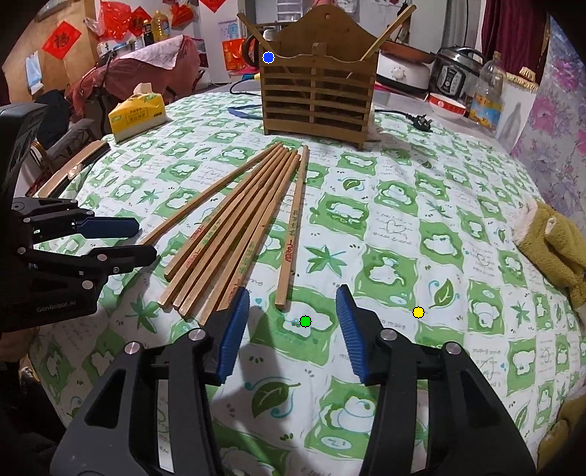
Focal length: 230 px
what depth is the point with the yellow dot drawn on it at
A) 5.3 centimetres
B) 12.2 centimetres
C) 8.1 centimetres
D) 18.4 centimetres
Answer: B) 12.2 centimetres
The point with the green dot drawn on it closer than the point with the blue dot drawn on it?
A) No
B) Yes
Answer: B) Yes
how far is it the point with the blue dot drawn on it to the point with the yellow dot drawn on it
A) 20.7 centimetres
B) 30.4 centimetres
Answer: B) 30.4 centimetres
